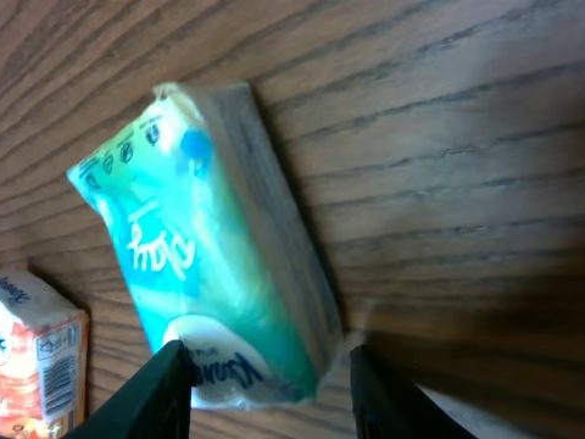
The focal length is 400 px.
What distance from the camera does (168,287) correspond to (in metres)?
0.09

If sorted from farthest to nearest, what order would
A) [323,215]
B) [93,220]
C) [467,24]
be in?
[93,220]
[323,215]
[467,24]

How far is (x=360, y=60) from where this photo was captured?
0.09 m

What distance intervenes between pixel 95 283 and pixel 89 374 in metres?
0.05

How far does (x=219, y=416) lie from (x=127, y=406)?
0.08 m

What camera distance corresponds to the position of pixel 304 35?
0.299ft

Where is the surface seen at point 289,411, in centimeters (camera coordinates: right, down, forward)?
(-0.1, 5.7, 11.7)

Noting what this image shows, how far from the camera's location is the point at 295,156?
0.324 feet

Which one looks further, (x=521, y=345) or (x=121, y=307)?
(x=121, y=307)

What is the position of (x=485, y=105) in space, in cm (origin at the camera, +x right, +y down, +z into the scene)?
(3.7, -2.2, 7.6)

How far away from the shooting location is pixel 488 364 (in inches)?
3.38

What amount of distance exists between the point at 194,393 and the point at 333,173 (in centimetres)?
6.2

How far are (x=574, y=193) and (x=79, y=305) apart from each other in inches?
6.94

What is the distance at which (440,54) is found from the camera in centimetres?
7.8

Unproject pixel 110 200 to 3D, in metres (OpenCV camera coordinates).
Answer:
(-0.045, -0.005, 0.095)

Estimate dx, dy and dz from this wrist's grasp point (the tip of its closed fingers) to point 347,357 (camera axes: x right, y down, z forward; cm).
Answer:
(1.7, 0.2, 0.9)

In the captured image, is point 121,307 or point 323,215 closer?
point 323,215

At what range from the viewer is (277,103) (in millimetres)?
98

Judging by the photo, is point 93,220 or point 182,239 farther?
point 93,220

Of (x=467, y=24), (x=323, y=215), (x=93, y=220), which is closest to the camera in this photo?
(x=467, y=24)

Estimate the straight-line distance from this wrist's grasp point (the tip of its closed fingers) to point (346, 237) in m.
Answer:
0.03

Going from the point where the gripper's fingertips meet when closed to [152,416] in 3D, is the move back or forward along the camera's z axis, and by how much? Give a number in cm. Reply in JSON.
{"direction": "back", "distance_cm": 2.5}

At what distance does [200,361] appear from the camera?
9.1cm

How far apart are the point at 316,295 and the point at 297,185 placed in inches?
1.08

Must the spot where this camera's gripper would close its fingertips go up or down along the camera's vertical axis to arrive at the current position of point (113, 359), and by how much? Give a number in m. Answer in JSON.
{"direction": "down", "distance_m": 0.024}

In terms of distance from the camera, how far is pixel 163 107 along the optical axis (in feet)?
0.27

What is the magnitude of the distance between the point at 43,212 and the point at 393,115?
15.3 centimetres
